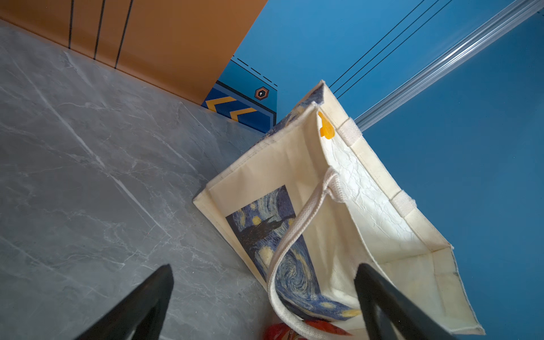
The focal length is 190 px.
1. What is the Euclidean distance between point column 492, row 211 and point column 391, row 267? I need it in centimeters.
About 41.5 centimeters.
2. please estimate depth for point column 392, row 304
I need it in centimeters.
Close to 7.3 centimeters.
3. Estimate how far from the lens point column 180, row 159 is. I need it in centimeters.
Around 40.1 centimeters.
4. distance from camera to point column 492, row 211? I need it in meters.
About 0.522 meters.
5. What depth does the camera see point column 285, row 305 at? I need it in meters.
About 0.311 meters.
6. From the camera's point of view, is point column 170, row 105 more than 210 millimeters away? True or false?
True.
